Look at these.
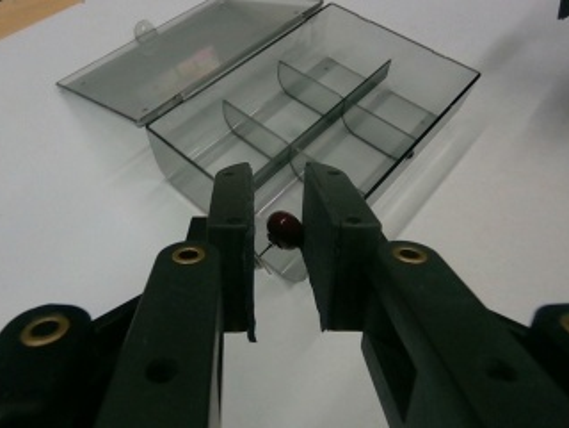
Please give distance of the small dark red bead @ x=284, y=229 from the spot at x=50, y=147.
0.235 meters

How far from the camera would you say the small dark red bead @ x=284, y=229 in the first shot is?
0.106 meters

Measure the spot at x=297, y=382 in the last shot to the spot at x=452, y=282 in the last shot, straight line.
0.146 meters

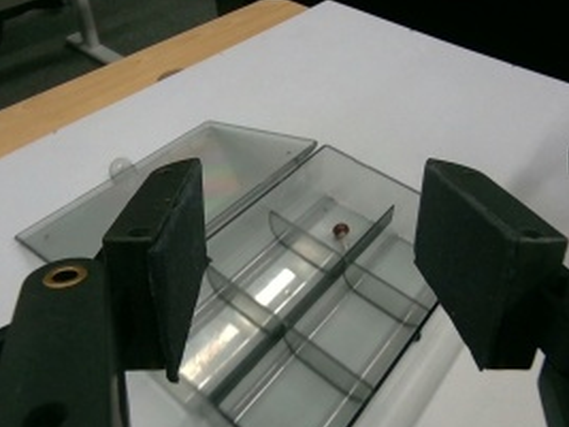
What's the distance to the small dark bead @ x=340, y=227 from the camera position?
0.326 meters

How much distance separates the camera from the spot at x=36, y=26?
2.035 meters

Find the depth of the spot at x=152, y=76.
0.507 meters

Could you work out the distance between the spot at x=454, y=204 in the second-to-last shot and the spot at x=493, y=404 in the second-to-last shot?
0.233 meters

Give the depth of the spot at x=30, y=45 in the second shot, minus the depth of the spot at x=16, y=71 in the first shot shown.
1.610 meters

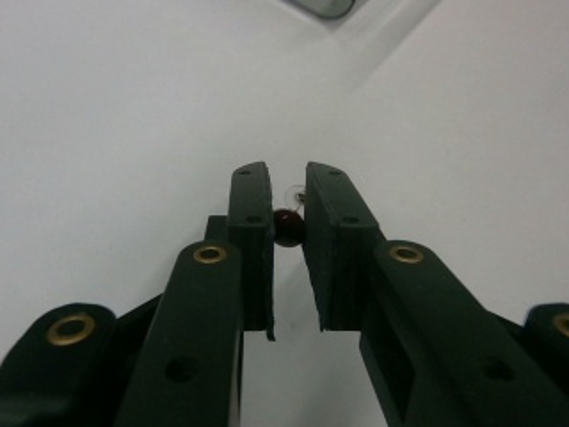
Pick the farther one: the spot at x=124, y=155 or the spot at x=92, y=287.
The spot at x=124, y=155

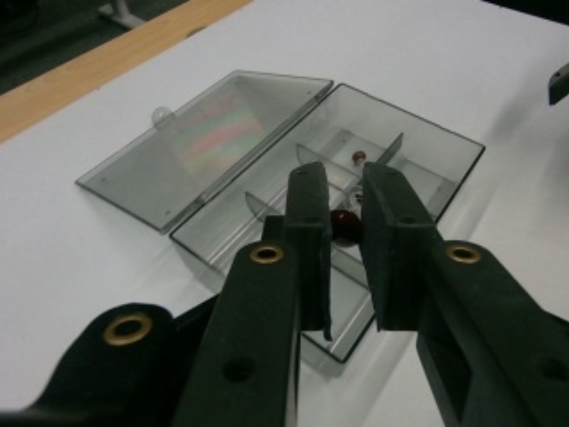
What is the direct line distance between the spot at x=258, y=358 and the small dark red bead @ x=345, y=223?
0.063 meters

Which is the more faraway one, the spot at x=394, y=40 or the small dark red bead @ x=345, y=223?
The spot at x=394, y=40

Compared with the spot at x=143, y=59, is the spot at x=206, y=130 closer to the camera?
Yes

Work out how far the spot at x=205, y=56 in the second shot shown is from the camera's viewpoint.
0.540 meters

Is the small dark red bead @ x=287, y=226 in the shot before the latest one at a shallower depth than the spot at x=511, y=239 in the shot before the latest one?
Yes

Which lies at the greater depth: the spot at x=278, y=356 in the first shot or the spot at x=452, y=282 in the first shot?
The spot at x=278, y=356 in the first shot

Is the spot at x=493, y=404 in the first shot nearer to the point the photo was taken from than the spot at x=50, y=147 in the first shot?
Yes

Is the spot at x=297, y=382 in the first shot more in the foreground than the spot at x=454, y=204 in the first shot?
Yes

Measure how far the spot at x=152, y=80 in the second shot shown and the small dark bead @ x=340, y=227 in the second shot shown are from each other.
0.296 meters

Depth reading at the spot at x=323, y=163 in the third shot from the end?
0.336 meters

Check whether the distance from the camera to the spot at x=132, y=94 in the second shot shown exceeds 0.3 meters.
Yes

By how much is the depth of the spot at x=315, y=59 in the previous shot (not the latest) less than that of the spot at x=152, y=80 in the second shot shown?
0.327 meters

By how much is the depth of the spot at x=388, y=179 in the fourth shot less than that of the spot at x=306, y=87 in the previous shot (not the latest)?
0.067 meters

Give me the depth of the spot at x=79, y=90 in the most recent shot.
0.423 meters

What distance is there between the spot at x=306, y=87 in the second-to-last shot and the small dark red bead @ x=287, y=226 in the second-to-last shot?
0.083 meters

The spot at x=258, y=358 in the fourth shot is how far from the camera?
0.053 meters

